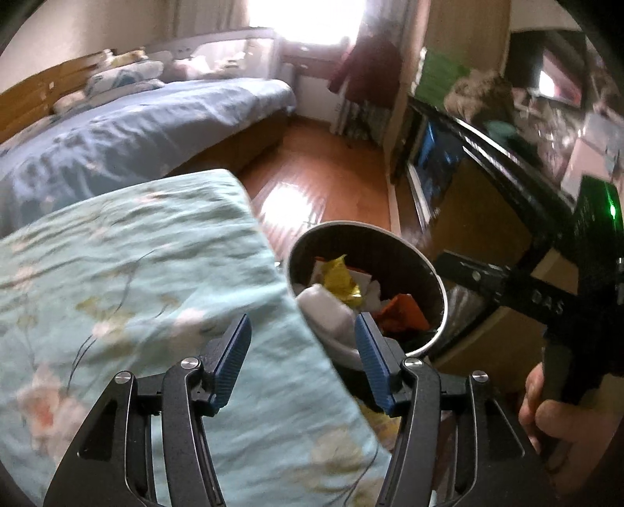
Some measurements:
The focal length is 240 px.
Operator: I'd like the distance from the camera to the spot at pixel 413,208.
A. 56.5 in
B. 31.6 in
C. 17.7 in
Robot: B
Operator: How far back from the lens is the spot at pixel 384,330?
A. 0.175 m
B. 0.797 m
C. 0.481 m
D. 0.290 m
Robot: D
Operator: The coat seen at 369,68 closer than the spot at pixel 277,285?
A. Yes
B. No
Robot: B
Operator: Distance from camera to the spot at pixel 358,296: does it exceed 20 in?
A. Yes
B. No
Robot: B
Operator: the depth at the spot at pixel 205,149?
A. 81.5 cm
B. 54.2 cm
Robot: A
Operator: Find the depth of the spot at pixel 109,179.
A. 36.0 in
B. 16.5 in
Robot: B
